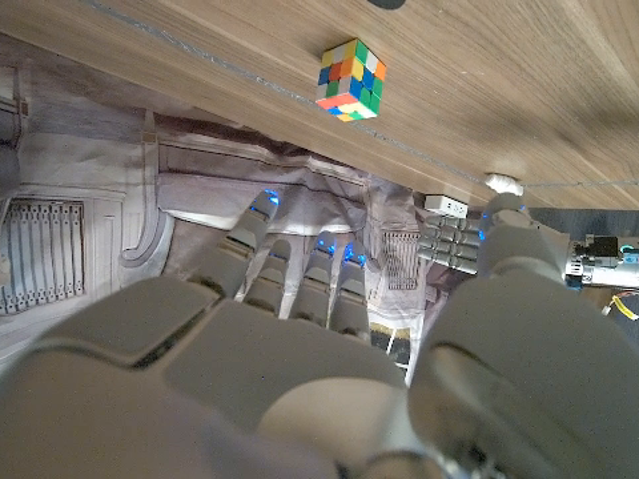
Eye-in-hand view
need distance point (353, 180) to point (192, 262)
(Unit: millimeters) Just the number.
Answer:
483
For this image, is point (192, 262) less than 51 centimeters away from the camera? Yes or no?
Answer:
no
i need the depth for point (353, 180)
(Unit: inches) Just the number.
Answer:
34.8
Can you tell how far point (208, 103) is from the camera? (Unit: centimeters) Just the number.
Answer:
61.8
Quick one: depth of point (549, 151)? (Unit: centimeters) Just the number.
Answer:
46.4
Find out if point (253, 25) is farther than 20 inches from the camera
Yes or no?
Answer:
no
